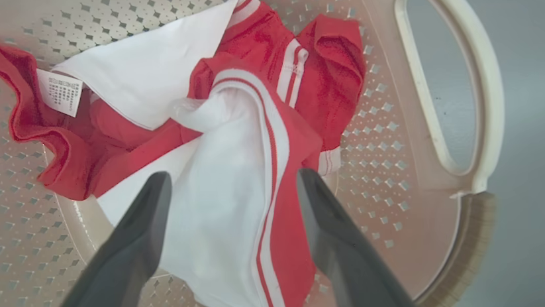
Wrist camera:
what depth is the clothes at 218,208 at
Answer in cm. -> approximately 13.4 cm
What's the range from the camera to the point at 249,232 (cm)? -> approximately 13.7 cm
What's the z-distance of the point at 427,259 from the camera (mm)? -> approximately 166 mm
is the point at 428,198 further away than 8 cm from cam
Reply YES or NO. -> YES
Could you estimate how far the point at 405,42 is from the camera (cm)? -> approximately 15.7 cm
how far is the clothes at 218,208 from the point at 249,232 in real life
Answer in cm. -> approximately 1.6 cm
